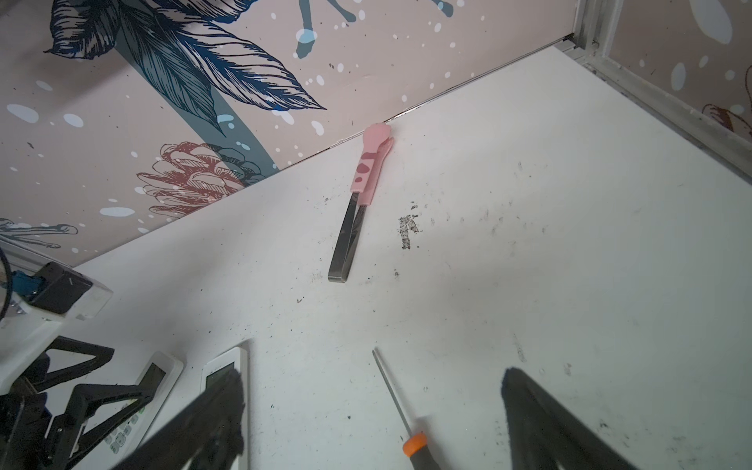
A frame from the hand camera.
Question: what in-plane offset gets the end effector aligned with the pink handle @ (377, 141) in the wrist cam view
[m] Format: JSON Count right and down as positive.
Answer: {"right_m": 0.008, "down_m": -0.024}

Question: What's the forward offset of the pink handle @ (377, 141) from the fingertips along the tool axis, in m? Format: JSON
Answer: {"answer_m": 0.337}

